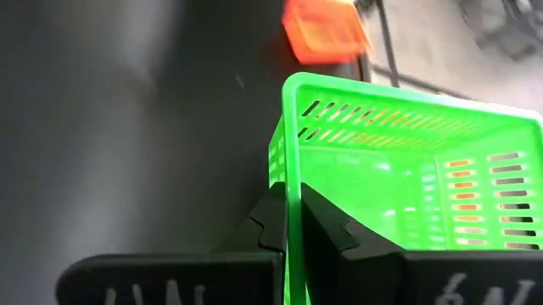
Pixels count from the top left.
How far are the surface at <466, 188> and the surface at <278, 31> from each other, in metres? Straight line: 0.446 metres.
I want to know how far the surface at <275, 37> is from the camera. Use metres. Estimated at 0.516 metres.
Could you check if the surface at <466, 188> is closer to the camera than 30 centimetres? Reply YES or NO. YES
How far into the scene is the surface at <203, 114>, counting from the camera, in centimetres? The camera is 40.6 centimetres from the surface at <203, 114>.
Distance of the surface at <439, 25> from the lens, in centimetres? Close to 257.2 centimetres.
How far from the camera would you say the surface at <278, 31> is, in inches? 20.7 inches, roughly.
